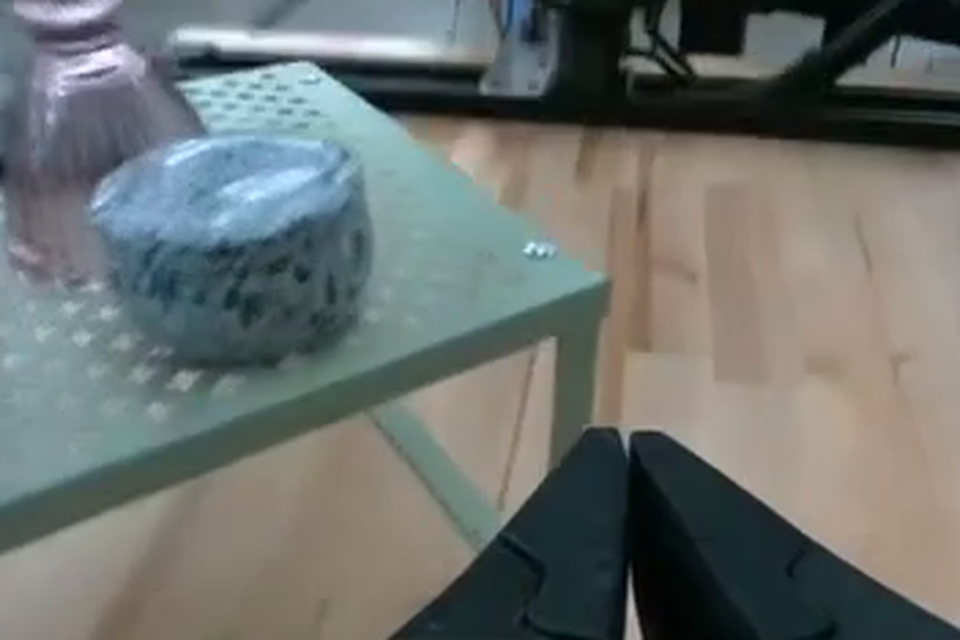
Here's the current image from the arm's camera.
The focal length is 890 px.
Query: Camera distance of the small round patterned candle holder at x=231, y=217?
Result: 194 mm
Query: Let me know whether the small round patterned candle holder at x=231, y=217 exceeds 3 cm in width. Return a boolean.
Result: true
